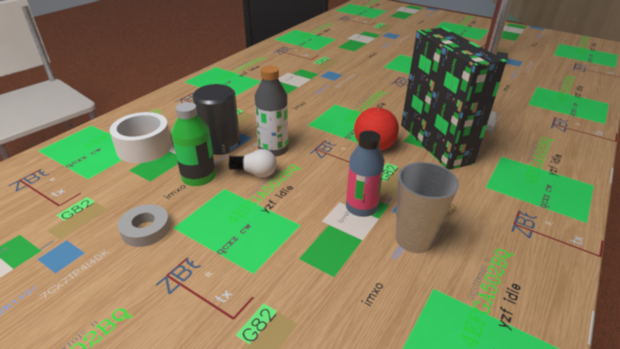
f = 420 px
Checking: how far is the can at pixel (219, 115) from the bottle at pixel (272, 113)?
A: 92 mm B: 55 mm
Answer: A
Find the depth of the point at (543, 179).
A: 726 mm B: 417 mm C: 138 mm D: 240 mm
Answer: A
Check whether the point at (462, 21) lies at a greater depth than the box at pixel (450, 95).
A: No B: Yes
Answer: B
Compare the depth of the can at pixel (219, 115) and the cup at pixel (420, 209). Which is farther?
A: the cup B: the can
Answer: B
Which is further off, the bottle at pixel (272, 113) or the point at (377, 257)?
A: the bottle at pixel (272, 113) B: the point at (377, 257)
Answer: A
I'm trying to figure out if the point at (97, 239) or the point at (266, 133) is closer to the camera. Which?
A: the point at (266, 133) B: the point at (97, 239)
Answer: B
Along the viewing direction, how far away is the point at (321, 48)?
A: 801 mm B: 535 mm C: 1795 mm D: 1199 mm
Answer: D
